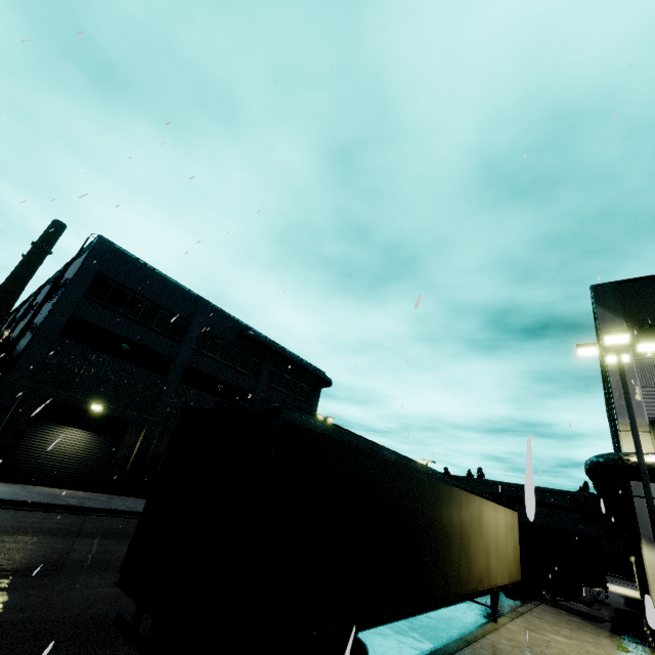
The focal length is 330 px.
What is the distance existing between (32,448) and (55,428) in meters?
1.37

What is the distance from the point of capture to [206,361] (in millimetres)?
26906

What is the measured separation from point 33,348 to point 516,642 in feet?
82.4

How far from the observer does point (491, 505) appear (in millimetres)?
11664

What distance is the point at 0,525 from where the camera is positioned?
35.4 feet

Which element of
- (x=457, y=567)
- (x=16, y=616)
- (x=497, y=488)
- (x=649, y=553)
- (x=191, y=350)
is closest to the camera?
(x=16, y=616)

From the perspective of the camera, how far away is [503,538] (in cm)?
1220

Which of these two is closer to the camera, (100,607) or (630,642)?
(100,607)

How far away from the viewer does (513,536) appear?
13383mm

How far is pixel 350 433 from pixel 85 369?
839 inches

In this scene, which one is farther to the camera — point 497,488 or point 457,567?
point 497,488

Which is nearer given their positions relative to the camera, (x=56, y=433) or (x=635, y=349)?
(x=635, y=349)

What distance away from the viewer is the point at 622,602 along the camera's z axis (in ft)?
73.2

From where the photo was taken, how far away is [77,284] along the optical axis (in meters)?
20.5

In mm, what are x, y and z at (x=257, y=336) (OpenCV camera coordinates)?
(-6382, 792, 29812)

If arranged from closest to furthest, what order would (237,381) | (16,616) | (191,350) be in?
(16,616) → (191,350) → (237,381)

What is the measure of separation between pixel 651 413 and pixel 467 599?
11.7m

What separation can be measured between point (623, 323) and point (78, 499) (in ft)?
92.2

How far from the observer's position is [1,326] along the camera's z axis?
4069 centimetres

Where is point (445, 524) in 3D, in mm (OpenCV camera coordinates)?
(3014, 5024, 8352)

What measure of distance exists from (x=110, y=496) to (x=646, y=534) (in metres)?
26.0

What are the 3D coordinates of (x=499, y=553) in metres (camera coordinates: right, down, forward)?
(6.13, 8.03, 11.65)

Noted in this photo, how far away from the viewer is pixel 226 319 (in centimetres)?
2900
